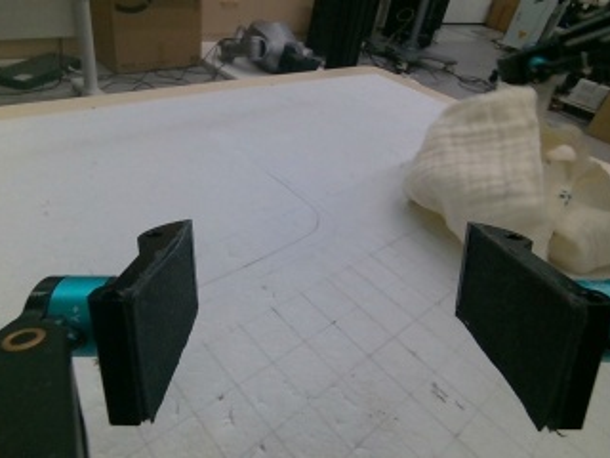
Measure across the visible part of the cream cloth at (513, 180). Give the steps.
Actual span ≈ 15.1 cm
Edge pixels: (441, 117), (609, 264)
Span in pixels = sqrt((609 - 441)^2 + (264 - 117)^2) = 223 px
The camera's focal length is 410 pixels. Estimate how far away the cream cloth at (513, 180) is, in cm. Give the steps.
Depth = focal length * actual span / span in pixels = 410 * 15.1 / 223 = 27.8 cm
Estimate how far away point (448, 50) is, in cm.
377.0
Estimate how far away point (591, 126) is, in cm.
253.4
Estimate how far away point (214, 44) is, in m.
2.580
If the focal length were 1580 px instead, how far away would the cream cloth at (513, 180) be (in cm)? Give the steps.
Depth = focal length * actual span / span in pixels = 1580 * 15.1 / 223 = 107.0 cm
